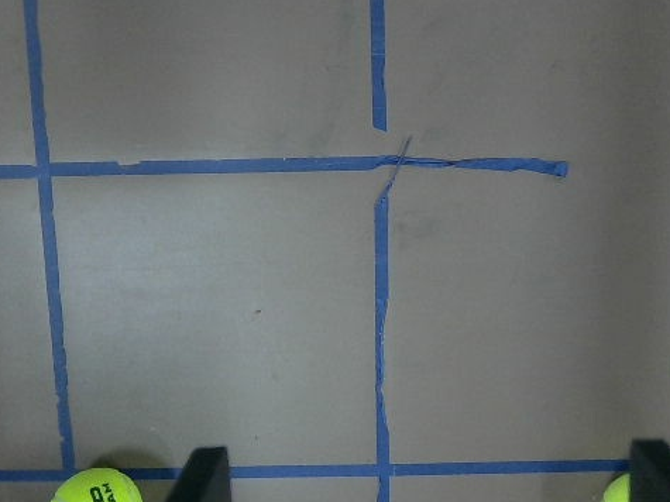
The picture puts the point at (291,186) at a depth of 47.5 cm.
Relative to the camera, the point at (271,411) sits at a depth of 50.7 cm.
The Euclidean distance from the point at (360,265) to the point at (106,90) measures 22.0 cm.
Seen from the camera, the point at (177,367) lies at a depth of 50.5 cm.
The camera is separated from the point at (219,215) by 48.2 cm.
